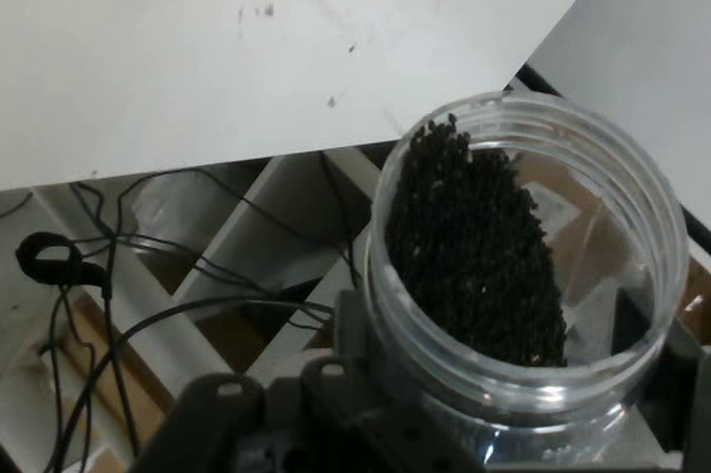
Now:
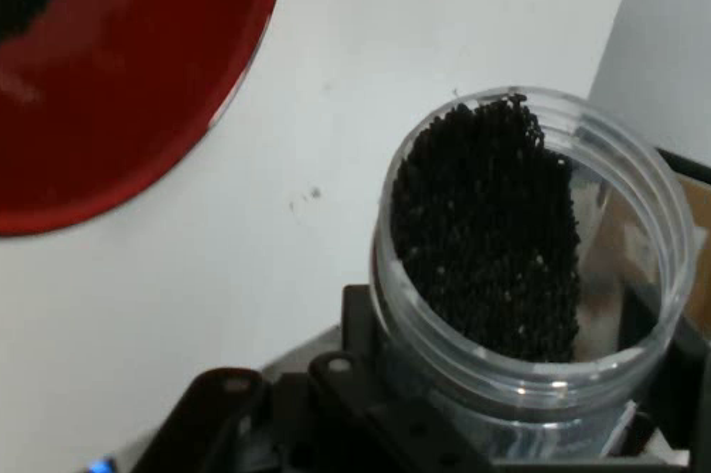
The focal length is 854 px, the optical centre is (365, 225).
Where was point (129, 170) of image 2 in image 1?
out of view
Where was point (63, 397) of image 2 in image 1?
out of view
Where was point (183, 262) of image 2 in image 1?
[108, 22]
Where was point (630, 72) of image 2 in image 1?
[581, 35]
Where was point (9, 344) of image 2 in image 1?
out of view
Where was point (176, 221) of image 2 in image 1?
out of view
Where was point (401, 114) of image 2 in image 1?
out of view
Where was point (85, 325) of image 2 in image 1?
out of view
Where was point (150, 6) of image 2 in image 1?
out of view
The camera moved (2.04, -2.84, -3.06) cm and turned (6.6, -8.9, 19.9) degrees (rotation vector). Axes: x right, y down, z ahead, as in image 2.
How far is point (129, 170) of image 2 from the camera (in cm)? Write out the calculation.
Same point in image 1: out of view, so can't triangulate
Depth ≈ 26.2 cm
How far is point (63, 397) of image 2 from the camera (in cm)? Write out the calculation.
Same point in image 1: out of view, so can't triangulate
Depth ≈ 36.6 cm
